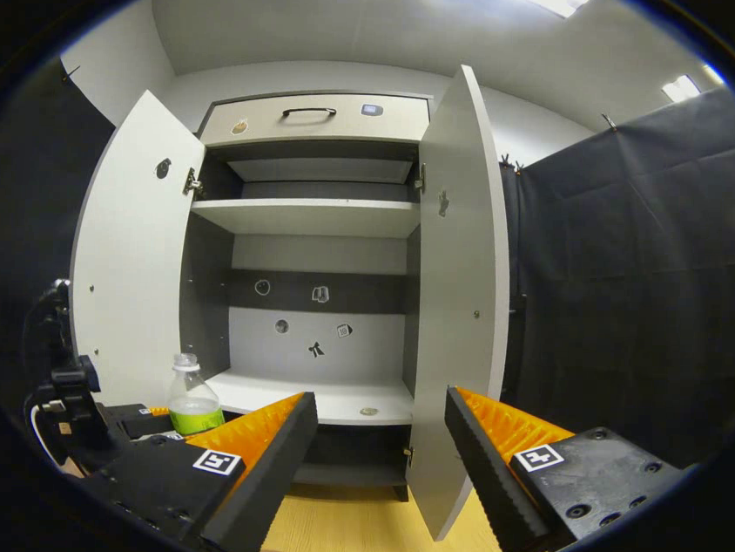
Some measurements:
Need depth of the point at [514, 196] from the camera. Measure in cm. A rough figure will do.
About 116 cm.
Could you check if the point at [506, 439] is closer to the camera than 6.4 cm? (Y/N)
N.
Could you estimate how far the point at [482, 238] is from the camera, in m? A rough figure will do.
About 0.25 m.
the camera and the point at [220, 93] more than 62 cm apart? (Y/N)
Y.
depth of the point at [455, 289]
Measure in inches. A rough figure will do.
About 12 in.
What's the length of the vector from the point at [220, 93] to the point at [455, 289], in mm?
About 2017 mm.
